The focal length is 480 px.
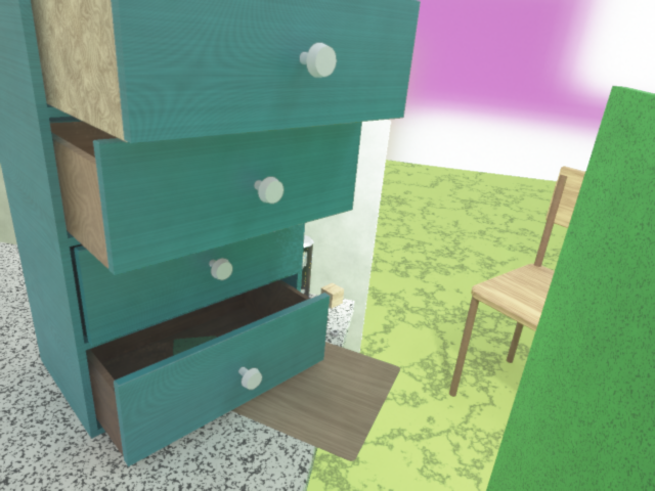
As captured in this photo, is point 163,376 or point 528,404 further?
point 528,404

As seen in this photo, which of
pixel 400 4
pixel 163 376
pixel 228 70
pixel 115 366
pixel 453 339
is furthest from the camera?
pixel 453 339

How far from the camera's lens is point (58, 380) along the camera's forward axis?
66.4 centimetres

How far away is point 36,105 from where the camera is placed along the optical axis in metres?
0.435

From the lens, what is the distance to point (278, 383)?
2.316 feet

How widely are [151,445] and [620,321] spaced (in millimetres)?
603

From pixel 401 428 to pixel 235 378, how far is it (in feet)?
3.800

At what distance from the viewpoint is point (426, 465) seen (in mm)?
1498

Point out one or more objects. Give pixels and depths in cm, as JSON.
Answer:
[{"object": "block", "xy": [334, 295], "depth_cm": 92.4}]

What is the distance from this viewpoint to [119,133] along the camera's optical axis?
0.354m

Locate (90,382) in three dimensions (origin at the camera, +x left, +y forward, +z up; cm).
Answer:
(29.9, 60.0, -17.2)

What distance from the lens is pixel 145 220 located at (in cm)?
43.4

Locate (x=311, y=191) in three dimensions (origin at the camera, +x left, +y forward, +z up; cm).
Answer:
(1.9, 57.4, 6.5)

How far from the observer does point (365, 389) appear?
2.392 ft

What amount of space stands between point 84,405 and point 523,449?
76.4 centimetres

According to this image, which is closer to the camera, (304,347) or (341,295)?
(304,347)

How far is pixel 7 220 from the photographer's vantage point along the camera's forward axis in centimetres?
144.2

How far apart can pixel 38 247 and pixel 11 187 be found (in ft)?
0.304
